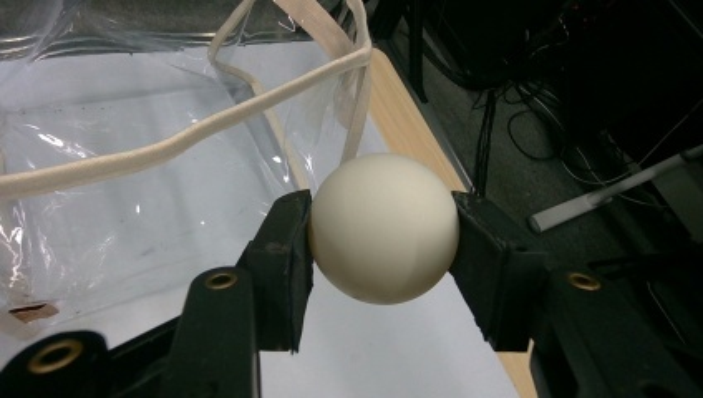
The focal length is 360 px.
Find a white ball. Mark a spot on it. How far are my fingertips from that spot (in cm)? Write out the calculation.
Where the fingertips would meet: pixel (379, 226), depth: about 11.2 cm
White ball: pixel (382, 239), depth: about 8.4 cm
Ahead = object depth - fingertip depth = 8.4 - 11.2 = -2.8 cm
Right of the fingertips: about -0.2 cm
Down from the fingertips: about 0.1 cm
Total distance = sqrt(ahead^2 + right^2 + down^2) = sqrt((-2.8)^2 + (-0.2)^2 + 0.1^2) = 2.8 cm
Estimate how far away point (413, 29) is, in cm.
135.0
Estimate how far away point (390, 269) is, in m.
0.084
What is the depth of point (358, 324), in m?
0.341
